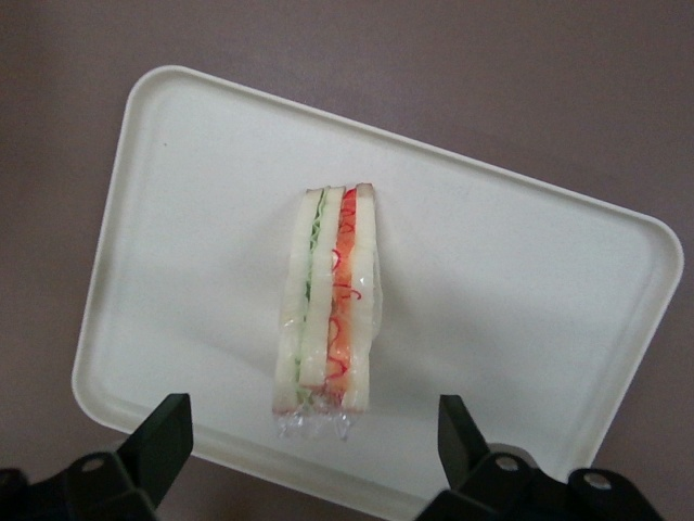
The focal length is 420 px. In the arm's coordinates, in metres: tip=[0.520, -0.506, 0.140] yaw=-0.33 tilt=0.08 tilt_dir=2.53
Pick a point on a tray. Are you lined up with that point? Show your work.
Tray: at (510, 292)
Going straight down, the gripper lands at: (332, 357)
Offset right in the image ≈ 0.112 m
Offset up in the image ≈ 0.015 m
Image right, in the arm's axes = (cos(yaw), sin(yaw)) = (cos(-0.33), sin(-0.33)) = (0.946, -0.324)
Image up, in the arm's axes = (-sin(yaw), cos(yaw)) = (0.324, 0.946)
Move = offset right * image right + offset up * image up = 0.112 * (0.946, -0.324) + 0.015 * (0.324, 0.946) = (0.111, -0.022) m
Goal = tip + move = (0.520, -0.506) + (0.111, -0.022) = (0.631, -0.528) m
Distance to move = sqrt(0.111^2 + (-0.022)^2) = 0.113 m
Lined up (within 0.02 m)? 0.113 >= 0.02, so no
